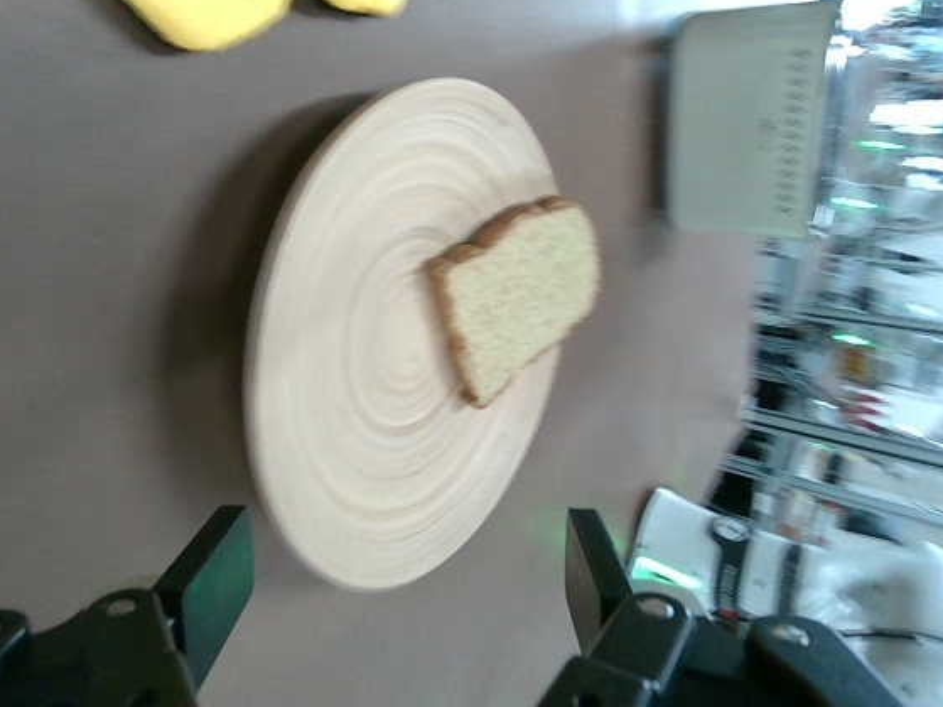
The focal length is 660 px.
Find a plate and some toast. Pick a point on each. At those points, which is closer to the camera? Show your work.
Plate: pixel (377, 404), depth ≈ 39.1 cm
Toast: pixel (520, 299), depth ≈ 45.5 cm
Depths: 39.1 < 45.5
Answer: plate
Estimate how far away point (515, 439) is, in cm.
49.5
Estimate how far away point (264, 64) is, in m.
0.309
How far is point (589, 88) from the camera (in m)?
0.596
